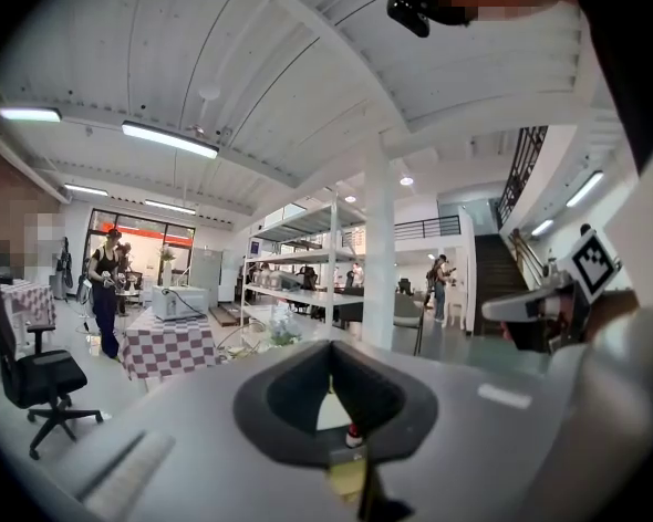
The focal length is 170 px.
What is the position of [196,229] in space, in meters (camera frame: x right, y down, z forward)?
(-3.419, -0.819, 3.698)

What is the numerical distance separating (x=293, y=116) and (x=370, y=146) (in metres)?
0.922

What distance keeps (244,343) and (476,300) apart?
3939 mm

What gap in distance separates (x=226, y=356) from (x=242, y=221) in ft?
12.233

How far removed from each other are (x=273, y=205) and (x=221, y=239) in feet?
7.029

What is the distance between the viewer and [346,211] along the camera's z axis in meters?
1.548

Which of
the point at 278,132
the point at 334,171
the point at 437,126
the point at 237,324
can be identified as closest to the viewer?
the point at 437,126

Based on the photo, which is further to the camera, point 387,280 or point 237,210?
point 237,210

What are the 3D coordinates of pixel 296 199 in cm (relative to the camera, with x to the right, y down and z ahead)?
(-56.4, -114.1, 295.5)

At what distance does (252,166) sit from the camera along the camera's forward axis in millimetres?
2114

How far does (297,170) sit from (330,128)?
100.5 centimetres

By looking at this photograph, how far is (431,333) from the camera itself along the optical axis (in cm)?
258.8

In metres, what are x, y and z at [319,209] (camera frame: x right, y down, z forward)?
(-0.066, -0.476, 1.498)

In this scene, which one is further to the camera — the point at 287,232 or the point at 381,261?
the point at 287,232

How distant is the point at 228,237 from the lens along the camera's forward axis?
4.288 meters

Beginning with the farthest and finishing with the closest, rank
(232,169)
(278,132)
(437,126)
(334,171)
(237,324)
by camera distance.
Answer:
(237,324) → (232,169) → (334,171) → (278,132) → (437,126)

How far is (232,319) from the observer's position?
3.540 m

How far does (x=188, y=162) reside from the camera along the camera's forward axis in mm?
1990

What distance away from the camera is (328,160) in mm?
2203

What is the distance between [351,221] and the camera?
182.0 cm

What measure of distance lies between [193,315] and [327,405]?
1382 mm

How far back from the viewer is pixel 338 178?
223.0 cm

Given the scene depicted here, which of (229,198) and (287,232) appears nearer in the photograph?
(287,232)
